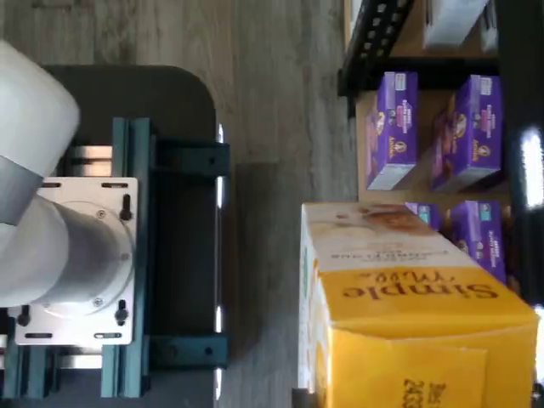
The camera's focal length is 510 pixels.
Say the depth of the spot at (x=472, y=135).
29.6 inches
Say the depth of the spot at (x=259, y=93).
41.5 inches
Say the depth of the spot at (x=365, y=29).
31.4 inches
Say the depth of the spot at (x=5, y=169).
12.2 inches
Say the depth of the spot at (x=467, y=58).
36.6 inches
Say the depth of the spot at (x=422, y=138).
37.8 inches
